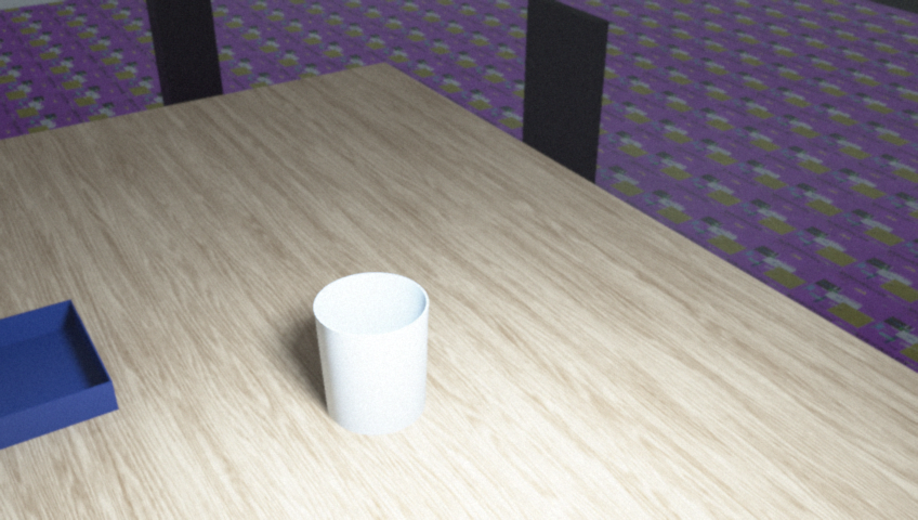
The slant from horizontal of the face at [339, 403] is 88 degrees.
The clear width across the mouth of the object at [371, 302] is 9.2 cm.
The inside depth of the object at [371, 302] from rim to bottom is 10.2 cm.
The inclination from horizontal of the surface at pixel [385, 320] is 88 degrees.
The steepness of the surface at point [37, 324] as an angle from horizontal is 90 degrees.
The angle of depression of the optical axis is 31 degrees.
